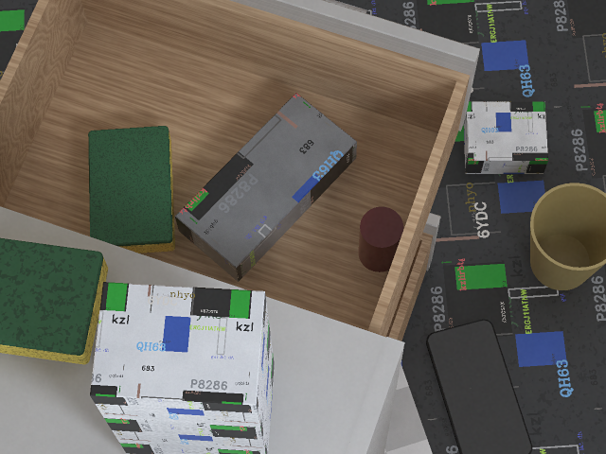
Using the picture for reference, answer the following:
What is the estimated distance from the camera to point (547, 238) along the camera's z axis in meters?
1.516

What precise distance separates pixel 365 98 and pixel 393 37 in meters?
0.107

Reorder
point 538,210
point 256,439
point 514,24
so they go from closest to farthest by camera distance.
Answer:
point 256,439, point 538,210, point 514,24

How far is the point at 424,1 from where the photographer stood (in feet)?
5.307

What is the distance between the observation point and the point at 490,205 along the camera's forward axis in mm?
1534

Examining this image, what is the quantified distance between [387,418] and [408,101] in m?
0.255

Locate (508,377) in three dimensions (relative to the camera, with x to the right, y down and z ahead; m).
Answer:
(0.204, 0.150, 1.462)

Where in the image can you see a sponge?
(132, 188)

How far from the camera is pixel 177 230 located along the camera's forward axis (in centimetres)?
120.0

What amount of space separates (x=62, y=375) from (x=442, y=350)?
1.812 ft

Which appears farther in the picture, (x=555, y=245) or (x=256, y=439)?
(x=555, y=245)

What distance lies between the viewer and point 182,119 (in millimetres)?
1234

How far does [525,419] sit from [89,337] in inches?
23.33

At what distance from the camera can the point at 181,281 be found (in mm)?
1034

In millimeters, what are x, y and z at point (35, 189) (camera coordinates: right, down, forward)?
(-220, -31, 1214)

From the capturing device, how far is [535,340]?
1.483 meters

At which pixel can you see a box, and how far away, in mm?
[184,369], 838 mm

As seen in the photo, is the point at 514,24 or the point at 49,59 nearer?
the point at 49,59

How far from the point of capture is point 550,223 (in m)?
1.491
